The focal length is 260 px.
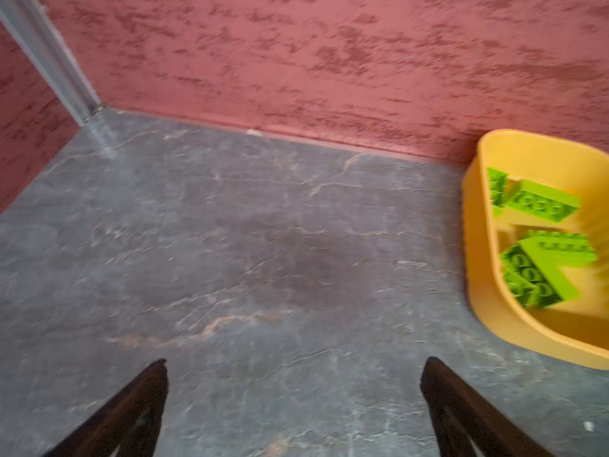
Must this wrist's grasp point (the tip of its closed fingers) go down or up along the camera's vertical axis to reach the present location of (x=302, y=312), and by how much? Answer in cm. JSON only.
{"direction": "down", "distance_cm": 3.2}

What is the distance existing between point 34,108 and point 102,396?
419 millimetres

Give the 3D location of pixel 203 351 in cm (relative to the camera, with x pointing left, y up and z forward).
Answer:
(9.8, -11.1, 24.6)

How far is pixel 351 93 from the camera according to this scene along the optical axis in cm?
35.9

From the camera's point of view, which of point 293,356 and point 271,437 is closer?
point 271,437

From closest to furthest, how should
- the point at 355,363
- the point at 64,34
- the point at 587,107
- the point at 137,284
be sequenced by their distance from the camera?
the point at 355,363 → the point at 137,284 → the point at 587,107 → the point at 64,34

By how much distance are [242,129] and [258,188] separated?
0.127 metres

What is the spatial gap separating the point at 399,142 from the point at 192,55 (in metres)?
0.329

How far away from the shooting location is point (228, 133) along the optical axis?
404mm

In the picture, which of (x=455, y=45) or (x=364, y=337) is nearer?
(x=364, y=337)

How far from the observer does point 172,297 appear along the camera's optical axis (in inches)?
10.64

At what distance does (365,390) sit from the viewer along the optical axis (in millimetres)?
239

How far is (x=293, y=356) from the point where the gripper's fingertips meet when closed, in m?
0.168

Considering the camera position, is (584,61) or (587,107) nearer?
(584,61)

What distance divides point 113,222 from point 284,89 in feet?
0.929

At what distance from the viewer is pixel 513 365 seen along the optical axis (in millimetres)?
257

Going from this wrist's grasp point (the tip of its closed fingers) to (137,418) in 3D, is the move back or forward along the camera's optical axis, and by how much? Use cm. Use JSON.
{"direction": "back", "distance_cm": 1.8}

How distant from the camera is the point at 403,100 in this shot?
0.354m

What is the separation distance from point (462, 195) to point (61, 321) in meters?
0.491

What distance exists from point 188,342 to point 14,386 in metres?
0.153

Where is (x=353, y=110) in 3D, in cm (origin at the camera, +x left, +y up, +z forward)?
(-7.1, 16.2, 37.9)

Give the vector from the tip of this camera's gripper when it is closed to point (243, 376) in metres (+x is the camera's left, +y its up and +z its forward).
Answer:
(0.053, -0.078, 0.143)

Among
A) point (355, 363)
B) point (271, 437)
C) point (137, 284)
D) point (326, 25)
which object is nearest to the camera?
point (271, 437)

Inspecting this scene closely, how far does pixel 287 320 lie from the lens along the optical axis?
0.871 feet

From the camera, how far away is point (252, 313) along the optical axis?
0.267 metres

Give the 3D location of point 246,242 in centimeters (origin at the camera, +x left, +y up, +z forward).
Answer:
(7.0, -1.5, 30.8)

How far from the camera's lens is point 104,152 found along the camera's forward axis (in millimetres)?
370
